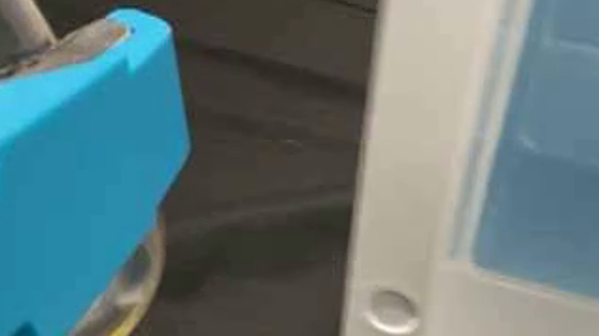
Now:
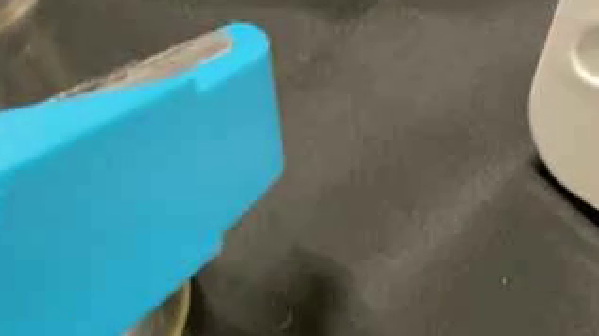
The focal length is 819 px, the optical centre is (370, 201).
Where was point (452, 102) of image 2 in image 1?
out of view
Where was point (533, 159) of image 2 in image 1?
out of view
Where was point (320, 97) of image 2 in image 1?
out of view
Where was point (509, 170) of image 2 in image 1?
out of view
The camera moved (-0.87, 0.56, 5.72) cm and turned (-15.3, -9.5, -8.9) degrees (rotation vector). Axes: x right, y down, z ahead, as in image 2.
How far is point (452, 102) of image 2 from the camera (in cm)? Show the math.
In image 1: out of view, so can't triangulate
Depth by eye ≈ 28.1 cm
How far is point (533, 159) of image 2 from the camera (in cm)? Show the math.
In image 1: out of view, so can't triangulate
Depth by eye ≈ 26.6 cm
